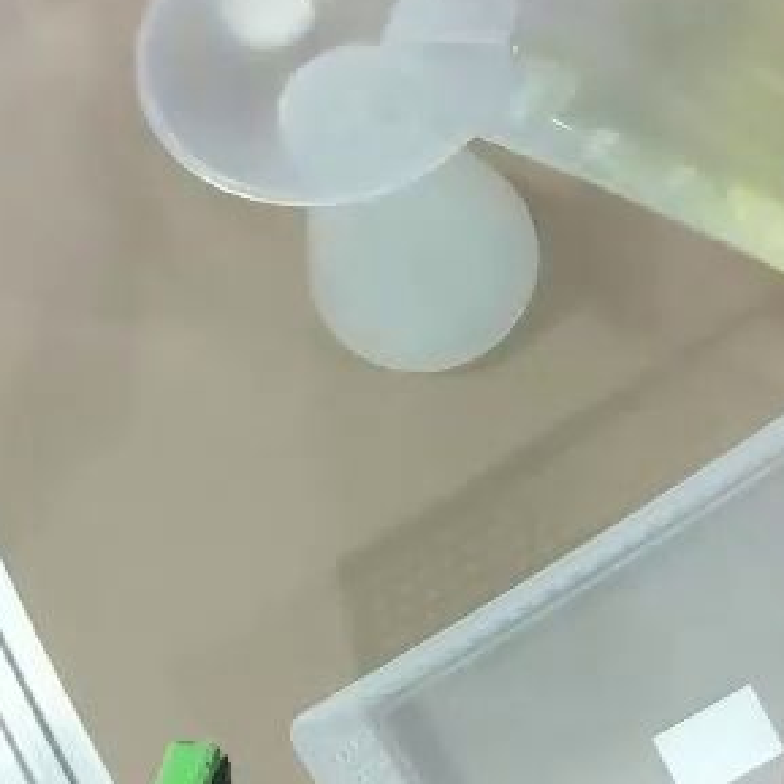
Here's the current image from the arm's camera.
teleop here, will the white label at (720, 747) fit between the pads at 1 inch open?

Nope

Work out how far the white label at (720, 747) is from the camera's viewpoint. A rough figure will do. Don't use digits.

Seventeen inches

